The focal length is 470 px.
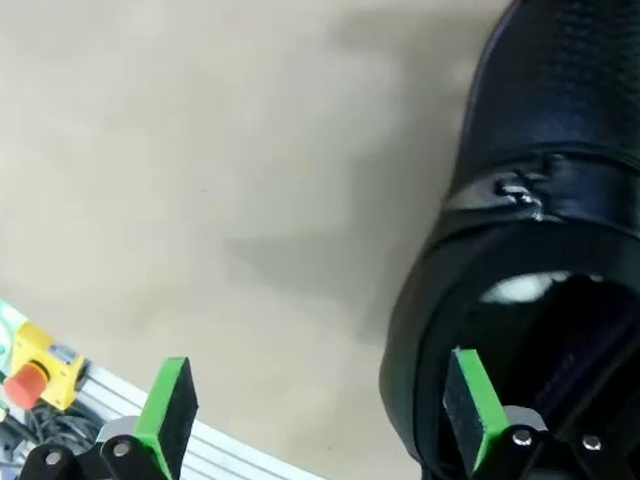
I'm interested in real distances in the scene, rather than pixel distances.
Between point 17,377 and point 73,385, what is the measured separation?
0.219ft

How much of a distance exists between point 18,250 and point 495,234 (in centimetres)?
27.6

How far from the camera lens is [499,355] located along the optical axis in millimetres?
188

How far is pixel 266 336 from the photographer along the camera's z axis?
0.261 metres

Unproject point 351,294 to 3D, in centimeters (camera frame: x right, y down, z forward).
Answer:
(1.6, 2.8, 24.4)

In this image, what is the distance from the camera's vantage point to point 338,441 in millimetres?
286

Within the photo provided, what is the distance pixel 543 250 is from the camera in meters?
0.131

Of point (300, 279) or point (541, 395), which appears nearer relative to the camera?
point (541, 395)

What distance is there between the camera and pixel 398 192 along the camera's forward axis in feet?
0.722

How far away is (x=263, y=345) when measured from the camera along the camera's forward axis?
0.263m

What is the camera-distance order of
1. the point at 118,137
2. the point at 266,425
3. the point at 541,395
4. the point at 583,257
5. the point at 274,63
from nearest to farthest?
the point at 583,257, the point at 541,395, the point at 274,63, the point at 118,137, the point at 266,425

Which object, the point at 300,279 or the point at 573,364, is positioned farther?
the point at 300,279

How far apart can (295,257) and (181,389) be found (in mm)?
125

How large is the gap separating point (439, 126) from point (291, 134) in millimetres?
68

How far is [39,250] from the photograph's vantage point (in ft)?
0.855

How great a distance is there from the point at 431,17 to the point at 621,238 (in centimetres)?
12.5

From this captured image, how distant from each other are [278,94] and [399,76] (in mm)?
56

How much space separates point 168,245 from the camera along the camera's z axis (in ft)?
0.808

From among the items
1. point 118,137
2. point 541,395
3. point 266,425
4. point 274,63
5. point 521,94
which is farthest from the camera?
point 266,425

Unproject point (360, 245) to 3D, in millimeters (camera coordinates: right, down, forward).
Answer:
(20, 3, 233)

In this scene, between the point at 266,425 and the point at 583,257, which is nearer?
the point at 583,257

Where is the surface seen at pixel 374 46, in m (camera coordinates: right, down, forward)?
(0.024, -0.085, 0.196)

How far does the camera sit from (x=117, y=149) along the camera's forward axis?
9.02 inches
